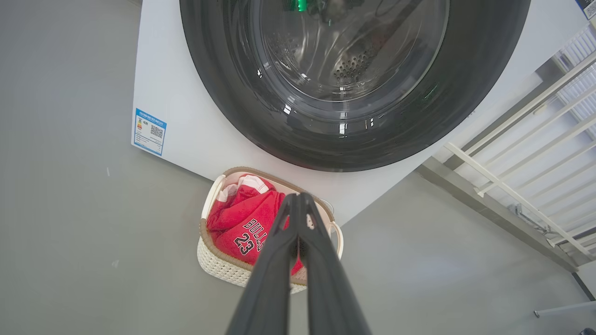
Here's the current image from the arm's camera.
Query: What's the depth of the spot at (452, 46) in this frame in inches?
Result: The spot at (452, 46) sits about 13.2 inches away.
Query: Which of the spot at (171, 131) and the spot at (418, 197) is at the greater distance from the camera?
Result: The spot at (418, 197) is further away.
Query: Can you tell how far the spot at (387, 220) is from the camera in inches?
Result: Estimated at 36.7 inches.
Query: Estimate the distance that separates the spot at (171, 131) and the spot at (452, 46). Give it in inches.
Result: About 22.0 inches.
